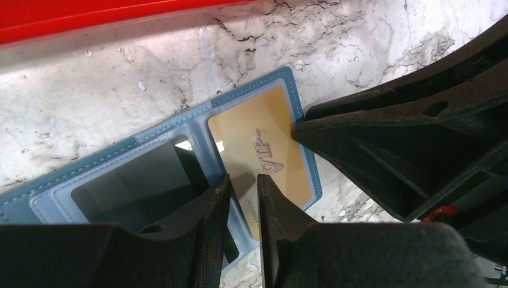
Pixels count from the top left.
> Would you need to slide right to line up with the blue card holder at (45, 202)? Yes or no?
No
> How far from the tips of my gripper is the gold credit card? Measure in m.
The gold credit card is 0.024 meters away.
